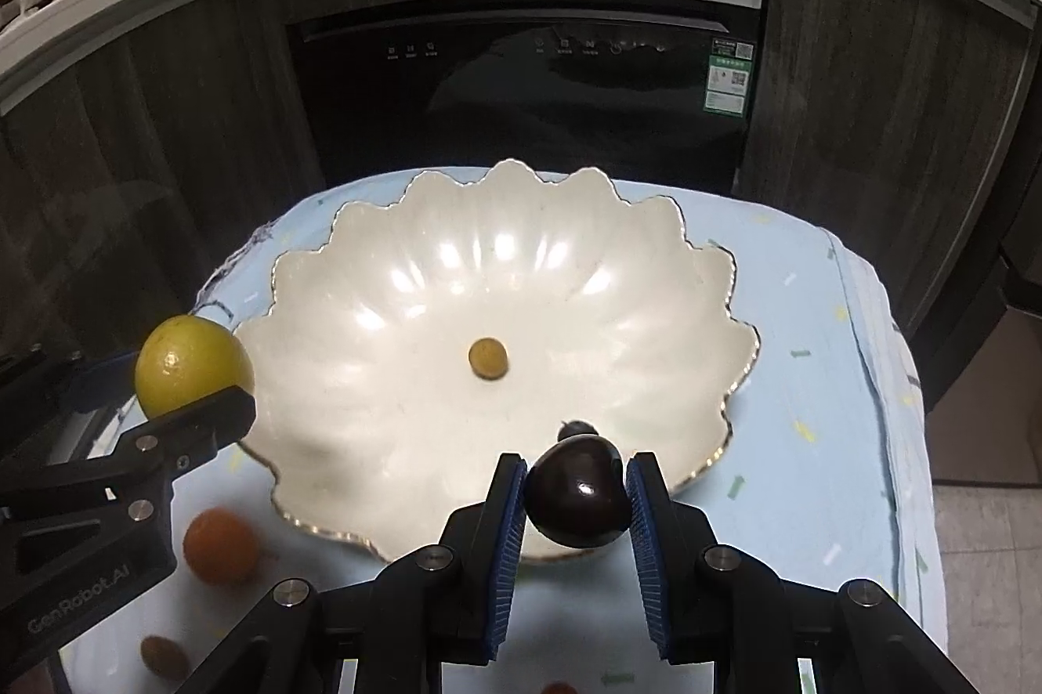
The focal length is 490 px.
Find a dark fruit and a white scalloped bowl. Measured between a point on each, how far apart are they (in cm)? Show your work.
Dark fruit: pixel (575, 491), depth ≈ 10.7 cm
White scalloped bowl: pixel (379, 431), depth ≈ 25.3 cm
Offset across the image ≈ 11.2 cm
Depth offset = 25.3 - 10.7 = 14.6 cm
Total distance = sqrt(offset across the image^2 + depth offset^2) = sqrt(11.2^2 + 14.6^2) = 18.4 cm
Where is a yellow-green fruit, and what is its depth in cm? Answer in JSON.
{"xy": [187, 357], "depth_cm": 11.6}
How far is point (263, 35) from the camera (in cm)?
45.0
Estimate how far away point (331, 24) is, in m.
0.445
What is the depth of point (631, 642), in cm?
18.5
